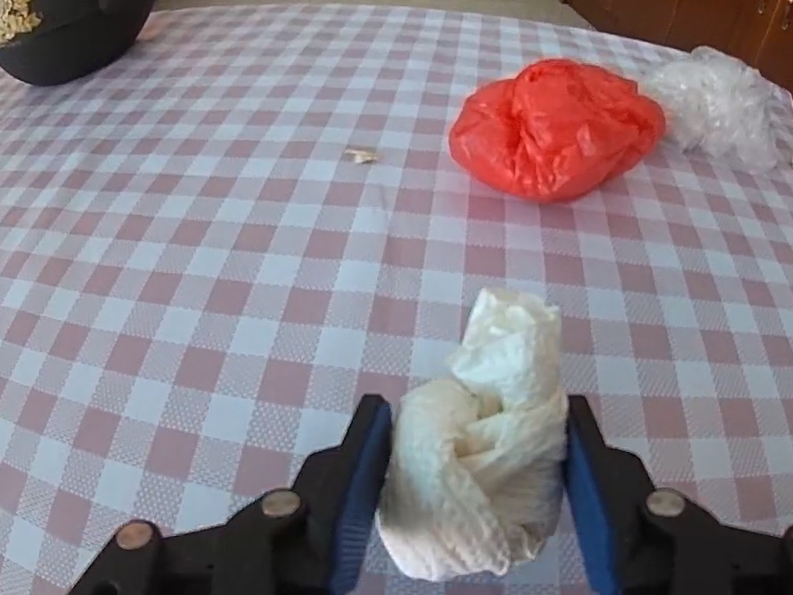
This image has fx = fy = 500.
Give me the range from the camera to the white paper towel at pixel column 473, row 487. 3.5 inches
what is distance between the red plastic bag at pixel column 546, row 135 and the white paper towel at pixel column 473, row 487 5.1 inches
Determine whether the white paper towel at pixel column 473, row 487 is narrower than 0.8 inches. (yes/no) no
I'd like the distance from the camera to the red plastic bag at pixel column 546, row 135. 7.0 inches
